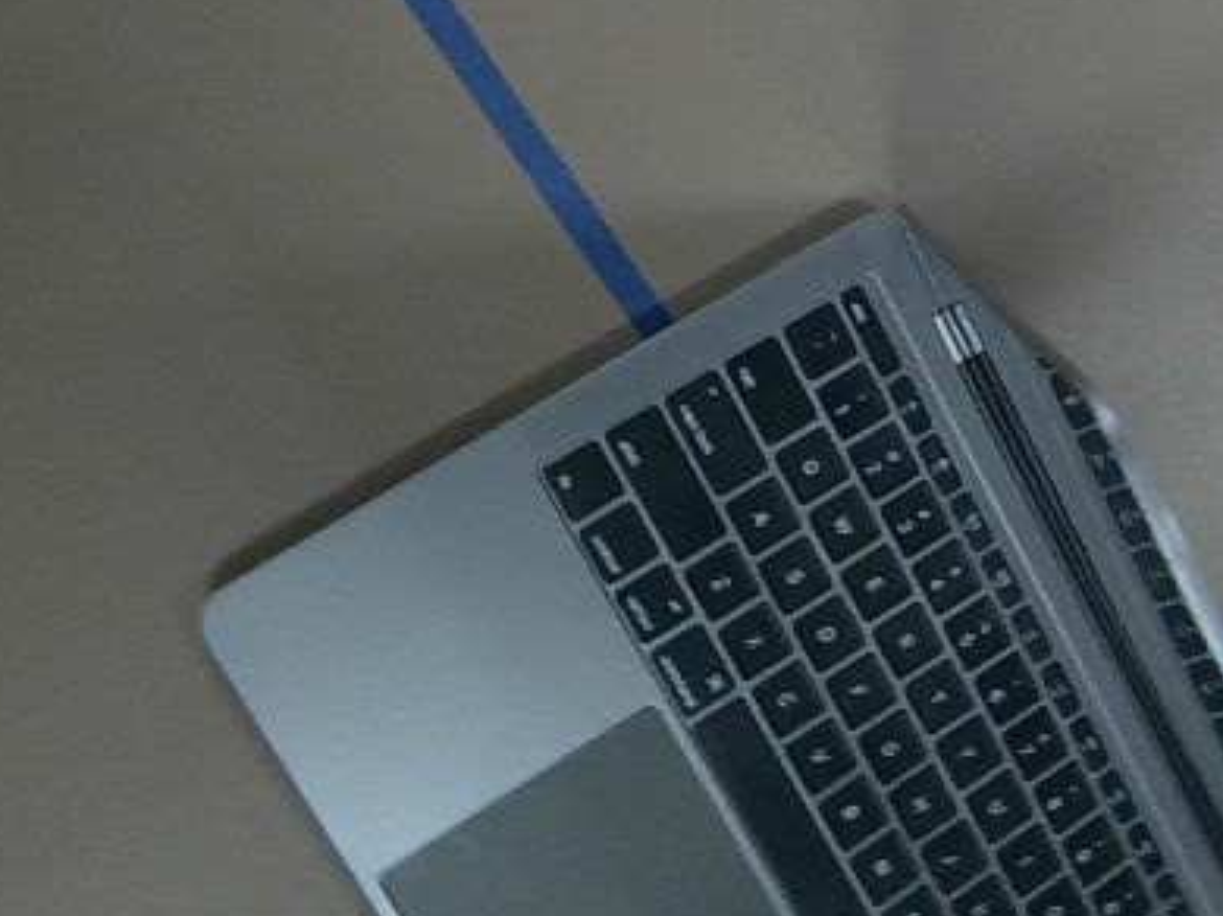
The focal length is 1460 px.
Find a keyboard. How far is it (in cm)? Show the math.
Pixel: (791, 547)
Edge pixels: (747, 830), (1057, 652)
Apparent size = sqrt((1057 - 747)**2 + (830 - 652)**2) = 357 px
Actual size ~ 10.3 cm
Distance = focal length * actual size / apparent size = 1460 * 10.3 / 357 = 42.1 cm
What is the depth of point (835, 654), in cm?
40.9
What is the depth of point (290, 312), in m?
0.38
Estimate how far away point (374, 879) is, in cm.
38.6
